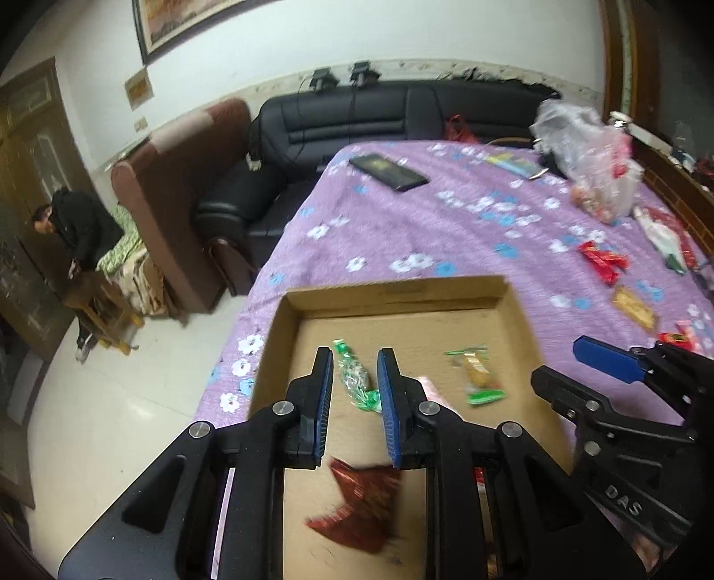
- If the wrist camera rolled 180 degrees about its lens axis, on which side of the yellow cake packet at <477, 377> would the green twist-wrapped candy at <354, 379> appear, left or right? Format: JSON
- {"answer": "right"}
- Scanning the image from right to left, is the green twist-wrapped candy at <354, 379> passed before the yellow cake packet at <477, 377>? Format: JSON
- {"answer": "no"}
